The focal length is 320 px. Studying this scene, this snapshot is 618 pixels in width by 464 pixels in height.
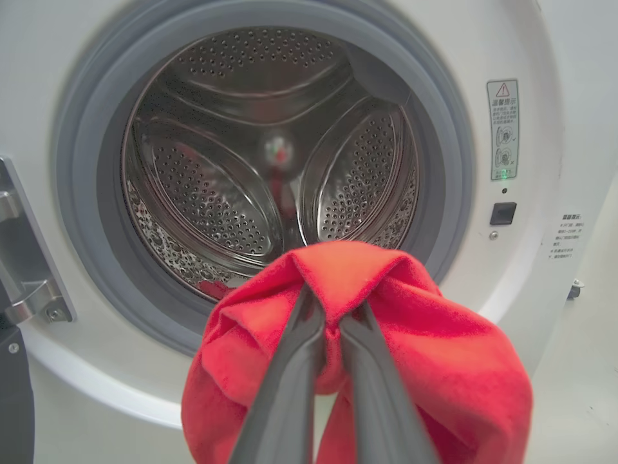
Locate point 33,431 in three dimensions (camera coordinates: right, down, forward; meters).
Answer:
(-0.195, 0.141, 0.224)

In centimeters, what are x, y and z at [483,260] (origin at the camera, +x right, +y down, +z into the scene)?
(15.7, 2.6, 28.0)

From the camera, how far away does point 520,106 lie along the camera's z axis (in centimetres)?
22.2

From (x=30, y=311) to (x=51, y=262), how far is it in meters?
0.04

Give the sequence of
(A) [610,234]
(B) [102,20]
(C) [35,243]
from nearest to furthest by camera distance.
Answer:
(B) [102,20] → (C) [35,243] → (A) [610,234]

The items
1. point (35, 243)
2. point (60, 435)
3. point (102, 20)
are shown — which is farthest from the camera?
point (60, 435)

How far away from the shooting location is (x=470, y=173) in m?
0.24

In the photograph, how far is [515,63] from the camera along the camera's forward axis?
0.678 ft

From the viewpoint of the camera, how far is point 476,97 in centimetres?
21.8

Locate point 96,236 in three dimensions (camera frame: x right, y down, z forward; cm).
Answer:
(-15.4, 0.4, 23.5)

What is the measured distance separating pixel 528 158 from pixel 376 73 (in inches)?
5.44

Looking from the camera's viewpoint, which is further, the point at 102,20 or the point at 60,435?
the point at 60,435

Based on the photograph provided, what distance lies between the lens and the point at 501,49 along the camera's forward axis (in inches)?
7.98

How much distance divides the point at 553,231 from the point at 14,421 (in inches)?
16.56

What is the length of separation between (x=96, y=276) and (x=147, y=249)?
56 millimetres

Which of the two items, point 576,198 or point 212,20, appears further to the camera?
point 576,198

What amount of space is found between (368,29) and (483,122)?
0.359ft

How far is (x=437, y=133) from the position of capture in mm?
222

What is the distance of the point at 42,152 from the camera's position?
8.13 inches

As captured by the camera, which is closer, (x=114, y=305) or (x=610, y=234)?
(x=114, y=305)

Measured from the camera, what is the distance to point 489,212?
0.26 meters

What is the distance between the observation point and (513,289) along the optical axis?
28.2 cm

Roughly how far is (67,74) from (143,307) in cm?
17.5
